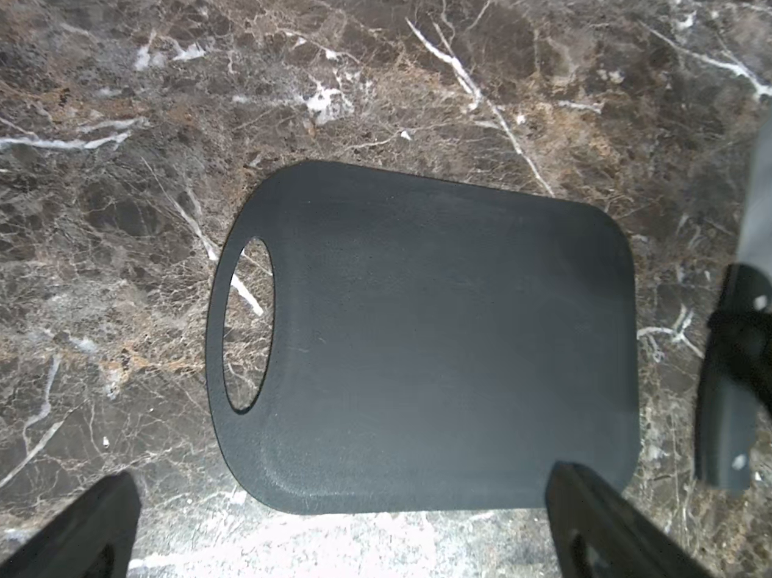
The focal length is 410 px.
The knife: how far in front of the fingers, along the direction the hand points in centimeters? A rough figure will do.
17 cm
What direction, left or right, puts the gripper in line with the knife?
right
